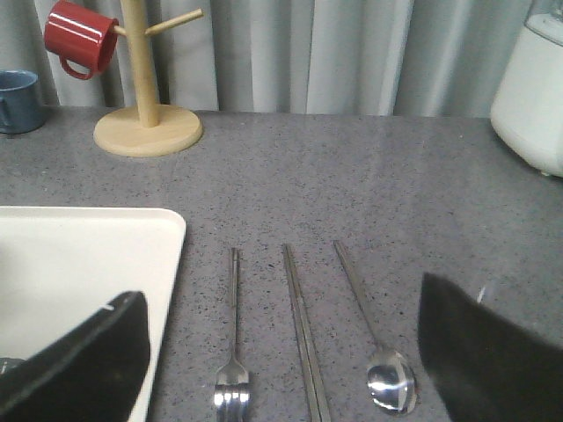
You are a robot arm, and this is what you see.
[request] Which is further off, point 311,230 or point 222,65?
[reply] point 222,65
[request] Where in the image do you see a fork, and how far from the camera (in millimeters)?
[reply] 233,352, 332 mm
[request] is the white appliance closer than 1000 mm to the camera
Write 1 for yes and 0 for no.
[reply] 1
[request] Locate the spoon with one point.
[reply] 378,352
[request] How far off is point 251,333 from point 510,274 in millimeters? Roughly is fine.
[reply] roughly 260 mm
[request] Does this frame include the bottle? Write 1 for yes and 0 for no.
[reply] 0
